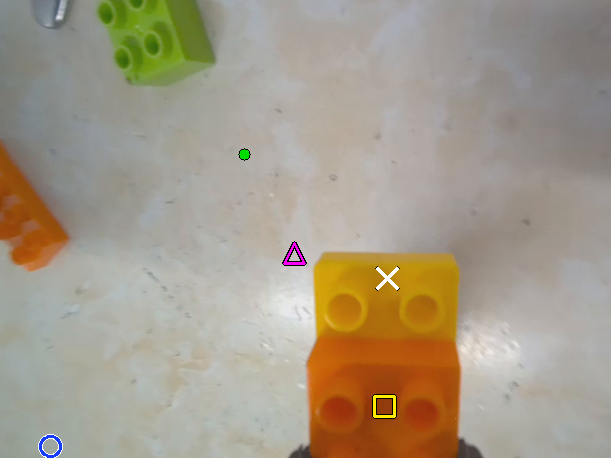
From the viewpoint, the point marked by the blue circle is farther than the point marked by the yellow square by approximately 26.8 centimeters.
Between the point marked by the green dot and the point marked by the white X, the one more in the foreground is the point marked by the white X.
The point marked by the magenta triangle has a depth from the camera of 19.7 centimeters.
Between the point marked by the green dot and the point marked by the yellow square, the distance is 13.7 centimeters.
